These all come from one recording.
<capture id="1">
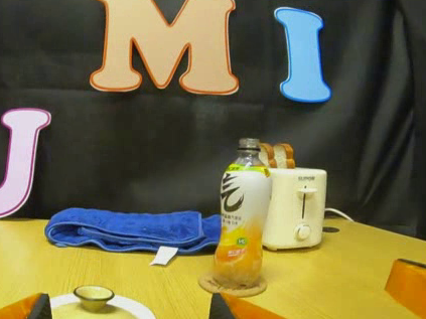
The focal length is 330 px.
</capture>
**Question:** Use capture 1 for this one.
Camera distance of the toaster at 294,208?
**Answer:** 20.5 inches, roughly.

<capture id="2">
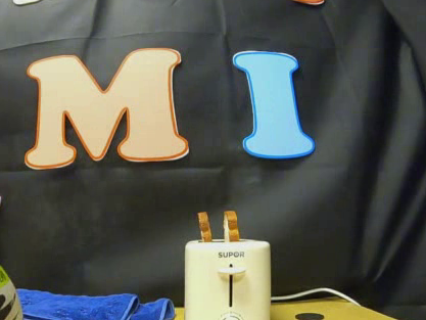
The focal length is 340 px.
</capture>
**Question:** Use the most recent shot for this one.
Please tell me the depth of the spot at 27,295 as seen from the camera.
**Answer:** The spot at 27,295 sits about 21.0 inches away.

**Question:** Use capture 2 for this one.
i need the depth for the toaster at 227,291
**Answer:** It's about 15.7 inches away.

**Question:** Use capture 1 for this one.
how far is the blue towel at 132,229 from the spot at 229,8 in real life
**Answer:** About 24.6 inches.

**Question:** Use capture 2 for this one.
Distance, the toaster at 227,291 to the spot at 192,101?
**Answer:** roughly 18.7 inches

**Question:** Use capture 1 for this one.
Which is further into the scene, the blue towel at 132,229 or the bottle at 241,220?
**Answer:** I think the blue towel.

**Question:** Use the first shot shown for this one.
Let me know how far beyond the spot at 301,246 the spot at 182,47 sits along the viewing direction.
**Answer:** Approximately 6.3 inches.

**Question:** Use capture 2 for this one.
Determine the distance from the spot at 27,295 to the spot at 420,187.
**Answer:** Approximately 36.2 inches.

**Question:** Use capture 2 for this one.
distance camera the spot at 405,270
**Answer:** It's roughly 24.8 inches from the lens.

